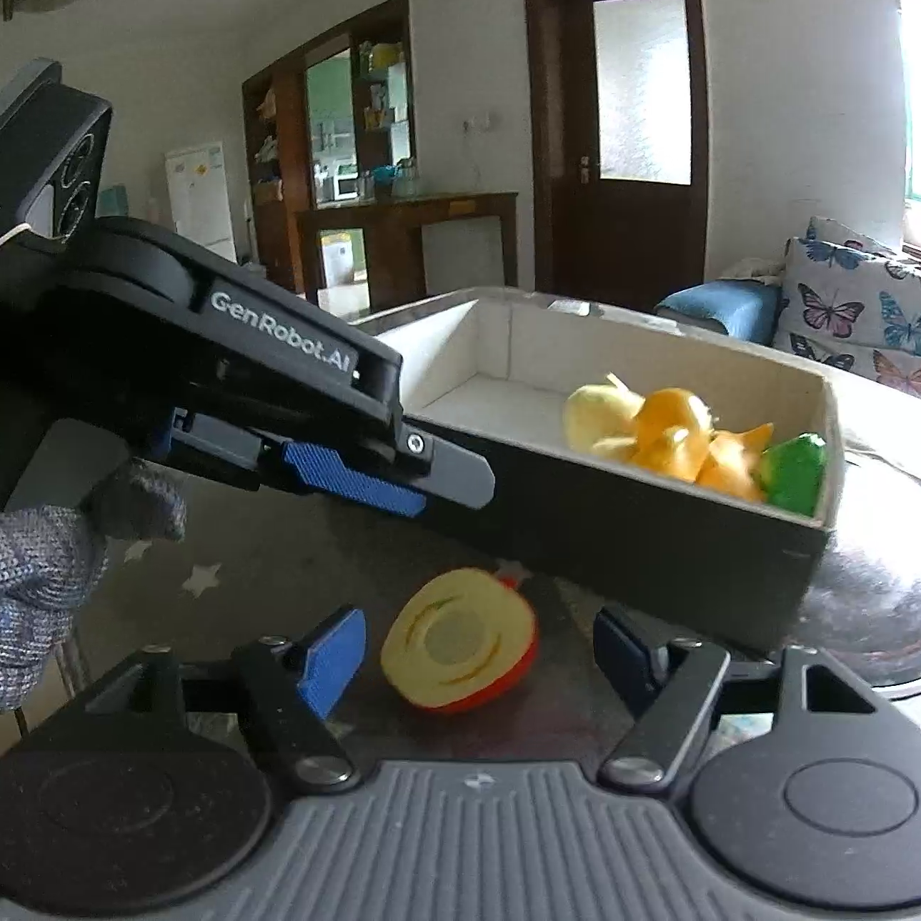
How wide is the toy half apple seen at (464, 639) where the fingers would close on it?
a) 91 mm
b) 55 mm
c) 149 mm

b

Of the round black hotplate seen at (889, 599) and the cardboard box seen at (492, 371), which lies nearer to the camera?
a) the cardboard box
b) the round black hotplate

b

